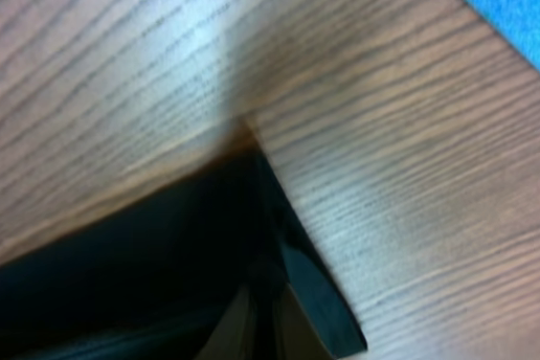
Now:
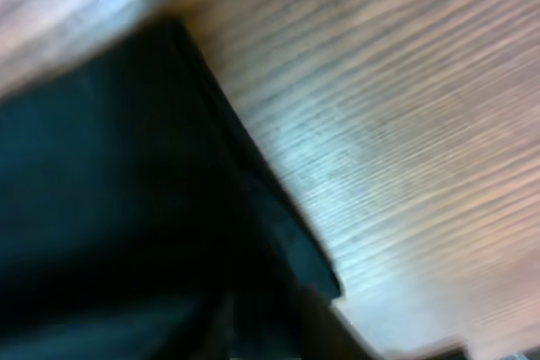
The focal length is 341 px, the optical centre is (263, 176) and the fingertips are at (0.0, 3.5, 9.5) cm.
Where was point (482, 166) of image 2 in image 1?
[475, 252]
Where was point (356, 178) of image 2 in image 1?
[378, 256]
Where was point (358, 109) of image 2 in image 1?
[379, 208]
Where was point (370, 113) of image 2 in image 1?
[387, 211]
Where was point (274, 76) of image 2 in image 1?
[322, 187]
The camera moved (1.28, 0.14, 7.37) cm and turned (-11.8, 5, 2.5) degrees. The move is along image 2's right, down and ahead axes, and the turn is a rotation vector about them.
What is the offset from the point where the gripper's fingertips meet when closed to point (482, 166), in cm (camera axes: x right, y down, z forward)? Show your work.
Match in image 1: (475, 252)
Lens distortion: small
Corrected for the turn = (475, 252) rotated by (11.8, -5, -2.5) degrees = (433, 171)
Disparity in x = 433 - 482 = -49 px
Pixels from centre = 433 - 263 = 170 px
Depth = (focal length · move right - pixels from centre · move ahead) / disparity = (341 · 1.28 - 170 · 7.37) / (-49) = (436.48 - 1252.9) / (-49) = -816.42 / (-49) = 16.7 cm
Right of the camera = (x - centre x) · depth / focal length = (482 - 263) · 16.7 / 341 = 10.7 cm
Down from the camera = (y - centre y) · depth / focal length = (166 - 176) · 16.7 / 341 = -0.5 cm
Offset = (right, down, depth) - fingertips = (10.7, -0.5, 16.7) - (0.0, 3.5, 9.5) = (10.7, -4.0, 7.2) cm
Would the fingertips close on that exact spot? no
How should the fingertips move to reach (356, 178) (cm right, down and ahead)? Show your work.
Match in image 1: (378, 256)
Lens distortion: small
Corrected for the turn = (378, 256) rotated by (11.8, -5, -2.5) degrees = (345, 179)
Disparity in x = 345 - 356 = -11 px
Pixels from centre = 345 - 263 = 82 px
Depth = (focal length · move right - pixels from centre · move ahead) / disparity = (341 · 1.28 - 82 · 7.37) / (-11) = (436.48 - 604.34) / (-11) = -167.86 / (-11) = 15.3 cm
Right of the camera = (x - centre x) · depth / focal length = (356 - 263) · 15.3 / 341 = 4.2 cm
Down from the camera = (y - centre y) · depth / focal length = (178 - 176) · 15.3 / 341 = 0.1 cm
Offset = (right, down, depth) - fingertips = (4.2, 0.1, 15.3) - (0.0, 3.5, 9.5) = (4.2, -3.4, 5.8) cm
Would the fingertips close on that exact spot? no
